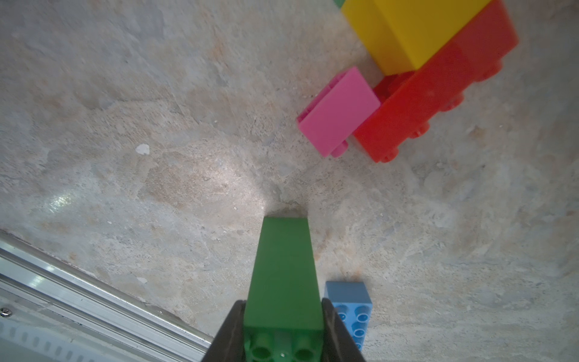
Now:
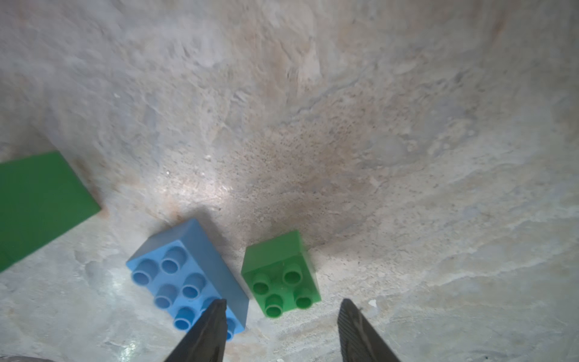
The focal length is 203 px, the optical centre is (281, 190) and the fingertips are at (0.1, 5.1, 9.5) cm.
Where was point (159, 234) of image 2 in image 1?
[336, 283]
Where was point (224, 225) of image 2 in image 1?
[376, 293]
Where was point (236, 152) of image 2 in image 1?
[416, 265]
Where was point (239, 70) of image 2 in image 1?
[450, 235]
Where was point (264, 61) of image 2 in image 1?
[464, 237]
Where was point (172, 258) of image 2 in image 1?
[367, 314]
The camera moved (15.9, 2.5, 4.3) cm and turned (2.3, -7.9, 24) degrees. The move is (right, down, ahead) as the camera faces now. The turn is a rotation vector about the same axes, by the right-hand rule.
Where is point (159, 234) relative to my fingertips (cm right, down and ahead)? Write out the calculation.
In image 1: (336, 283)
Lens distortion: small
With the camera's turn undone = (336, 283) rotated by (-2.3, 7.9, -24) degrees = (406, 260)
Shift in x = 406 - 159 = 247 px
Pixels from centre = 406 - 281 = 125 px
Depth = (focal length × move right - pixels from centre × move ahead) / shift = (203 × 15.9 - 125 × 4.3) / 247 = (3227.7 - 537.5) / 247 = 2690.2 / 247 = 10.9 cm
Right of the camera ≈ -6.5 cm
Down from the camera ≈ 2.2 cm
From the fingertips = (right, down, depth) - fingertips = (-6.5, 2.2, 10.9) - (0.1, 5.1, 9.5) = (-6.6, -2.9, 1.4) cm
Between the fingers? no
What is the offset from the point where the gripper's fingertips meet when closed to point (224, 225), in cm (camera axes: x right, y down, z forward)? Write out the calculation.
In image 1: (376, 293)
Lens distortion: small
With the camera's turn undone = (376, 293) rotated by (-2.3, 7.9, -24) degrees = (455, 254)
Shift in x = 455 - 224 = 231 px
Pixels from centre = 455 - 281 = 174 px
Depth = (focal length × move right - pixels from centre × move ahead) / shift = (203 × 15.9 - 174 × 4.3) / 231 = (3227.7 - 748.2) / 231 = 2479.5 / 231 = 10.7 cm
Right of the camera = (x - centre x) × depth / focal length = (224 - 281) × 10.7 / 203 = -3.0 cm
Down from the camera = (y - centre y) × depth / focal length = (225 - 190) × 10.7 / 203 = 1.8 cm
From the fingertips = (right, down, depth) - fingertips = (-3.0, 1.8, 10.7) - (0.1, 5.1, 9.5) = (-3.1, -3.3, 1.2) cm
Between the fingers? no
